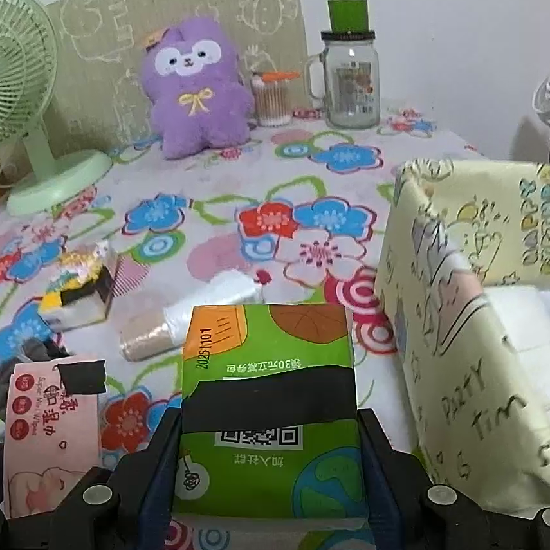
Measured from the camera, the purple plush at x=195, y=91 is 440 mm away.
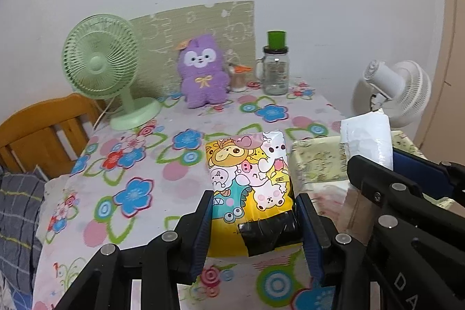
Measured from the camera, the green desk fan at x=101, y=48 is 344 mm away.
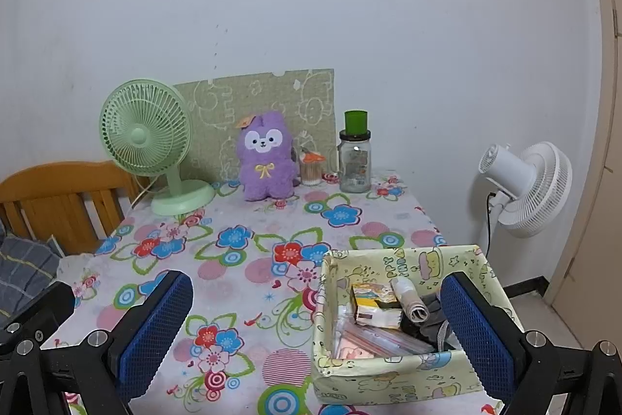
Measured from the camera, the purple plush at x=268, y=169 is 678 mm away.
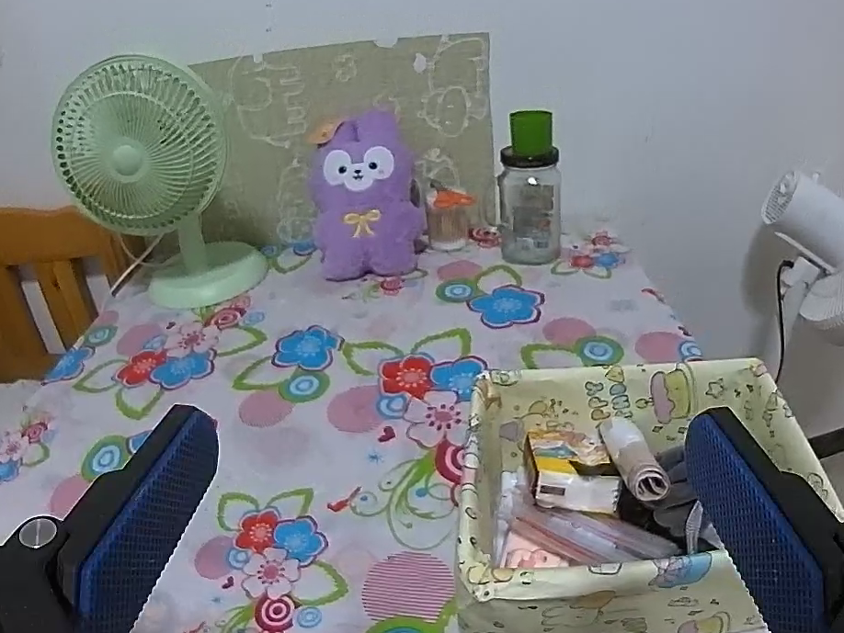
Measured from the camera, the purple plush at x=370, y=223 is 687 mm away.
